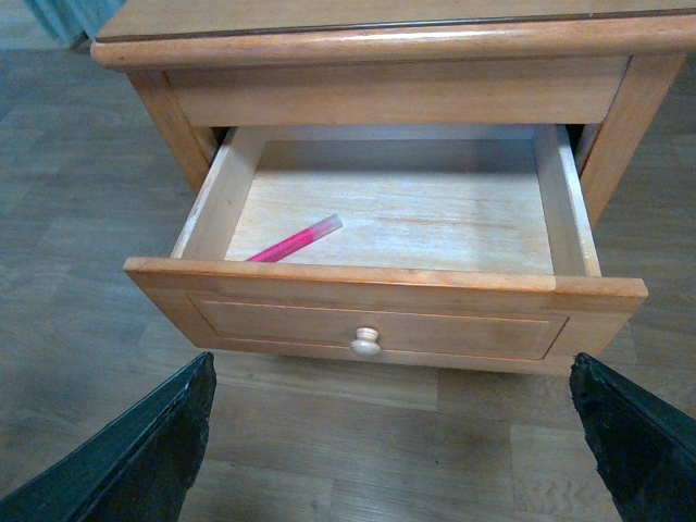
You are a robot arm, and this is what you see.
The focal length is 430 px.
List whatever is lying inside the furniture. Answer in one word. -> Marker
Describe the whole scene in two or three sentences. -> A light brown wooden piece of furniture stands on a wood-look floor with a drawer pulled open. Inside the drawer is a single pink marker, and the drawer front has a round, pale knob. Two dark gripper fingers reach in from the lower left and lower right, and some teal material shows at the top left.
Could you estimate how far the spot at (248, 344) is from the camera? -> around 16.3 inches
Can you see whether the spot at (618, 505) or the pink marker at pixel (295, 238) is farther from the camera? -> the pink marker at pixel (295, 238)
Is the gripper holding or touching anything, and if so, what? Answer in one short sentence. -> The gripper isn't holding or touching anything.
